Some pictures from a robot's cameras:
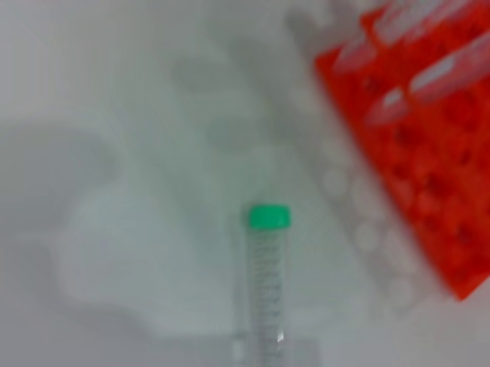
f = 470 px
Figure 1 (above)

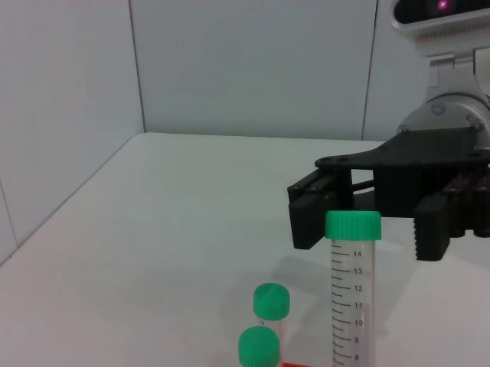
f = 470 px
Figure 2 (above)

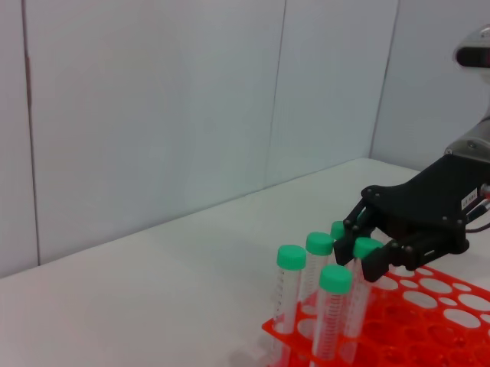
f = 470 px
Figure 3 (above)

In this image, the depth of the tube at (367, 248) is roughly 0.339 metres.
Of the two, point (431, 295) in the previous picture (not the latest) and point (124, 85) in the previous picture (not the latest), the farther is point (124, 85) in the previous picture (not the latest).
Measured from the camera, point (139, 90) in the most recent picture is 0.546 metres away.
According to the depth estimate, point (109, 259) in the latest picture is 0.529 metres from the camera.
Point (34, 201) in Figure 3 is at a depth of 0.495 metres.
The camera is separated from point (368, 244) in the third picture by 0.342 metres.
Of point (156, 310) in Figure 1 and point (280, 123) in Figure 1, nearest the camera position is point (156, 310) in Figure 1.
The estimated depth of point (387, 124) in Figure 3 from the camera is 1.019 metres.
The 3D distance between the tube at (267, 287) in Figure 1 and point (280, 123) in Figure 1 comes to 0.093 metres.
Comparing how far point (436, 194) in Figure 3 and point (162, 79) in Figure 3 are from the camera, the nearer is point (436, 194) in Figure 3.
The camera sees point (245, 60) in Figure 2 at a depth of 0.756 metres.
